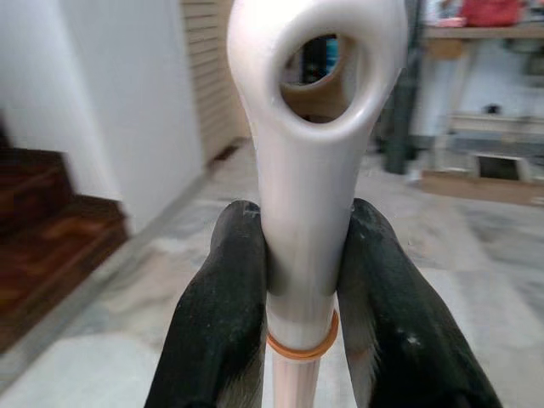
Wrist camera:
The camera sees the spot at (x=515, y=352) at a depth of 91.2 centimetres.
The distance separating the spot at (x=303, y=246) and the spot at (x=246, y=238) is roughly 1.3 centimetres.
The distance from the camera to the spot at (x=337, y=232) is 7.8 centimetres.
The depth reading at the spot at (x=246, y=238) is 7.8 centimetres.
